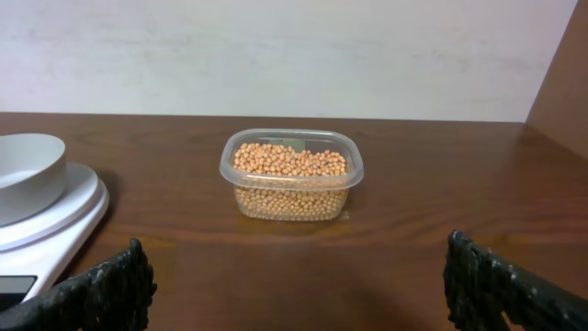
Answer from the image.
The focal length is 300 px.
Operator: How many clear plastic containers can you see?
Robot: I can see one clear plastic container.
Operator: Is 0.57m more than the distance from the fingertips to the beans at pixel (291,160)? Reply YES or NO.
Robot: YES
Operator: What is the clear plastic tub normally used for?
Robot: Storing food or small items
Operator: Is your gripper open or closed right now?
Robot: Open
